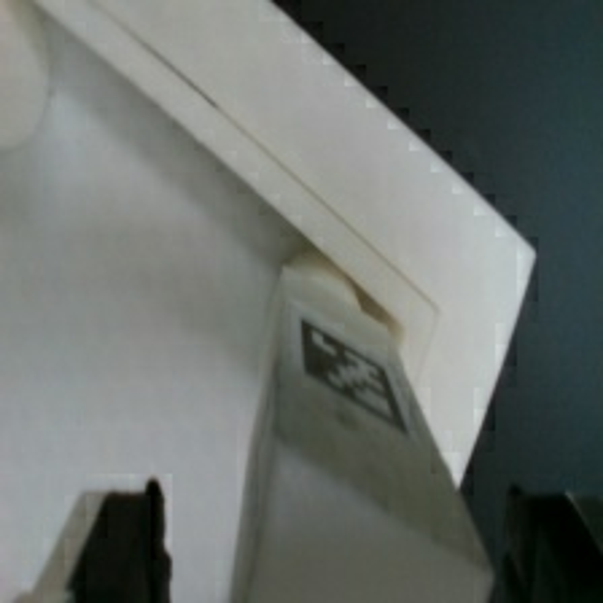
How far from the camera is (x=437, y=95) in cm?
14.3

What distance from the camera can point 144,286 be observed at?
0.150 m

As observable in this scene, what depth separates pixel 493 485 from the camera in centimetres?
16.0

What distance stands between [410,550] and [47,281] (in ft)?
0.454

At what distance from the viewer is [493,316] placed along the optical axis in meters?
0.123

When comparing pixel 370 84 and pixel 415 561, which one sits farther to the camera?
pixel 370 84

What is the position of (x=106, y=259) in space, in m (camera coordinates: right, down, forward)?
(-0.070, -0.007, 0.149)

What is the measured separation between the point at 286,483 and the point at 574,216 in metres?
0.129

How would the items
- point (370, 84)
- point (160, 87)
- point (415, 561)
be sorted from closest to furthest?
point (415, 561), point (160, 87), point (370, 84)

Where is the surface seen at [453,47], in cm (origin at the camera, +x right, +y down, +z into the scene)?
(4.9, -4.6, 14.1)

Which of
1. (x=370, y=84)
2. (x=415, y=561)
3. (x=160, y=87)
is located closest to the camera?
(x=415, y=561)

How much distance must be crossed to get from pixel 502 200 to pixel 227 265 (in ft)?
0.314

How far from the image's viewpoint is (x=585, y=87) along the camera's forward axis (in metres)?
0.142

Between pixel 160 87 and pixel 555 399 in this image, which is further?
pixel 555 399

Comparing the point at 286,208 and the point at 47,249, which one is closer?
the point at 286,208

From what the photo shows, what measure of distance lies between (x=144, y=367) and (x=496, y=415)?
5.06 inches

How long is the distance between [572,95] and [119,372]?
16.5 centimetres

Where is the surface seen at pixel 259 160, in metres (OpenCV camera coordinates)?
(-0.013, -0.021, 0.118)

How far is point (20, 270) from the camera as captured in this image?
0.150 meters

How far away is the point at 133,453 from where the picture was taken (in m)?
0.157

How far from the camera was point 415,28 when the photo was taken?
14.1cm

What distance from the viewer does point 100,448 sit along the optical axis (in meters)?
0.157

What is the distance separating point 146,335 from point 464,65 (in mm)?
121
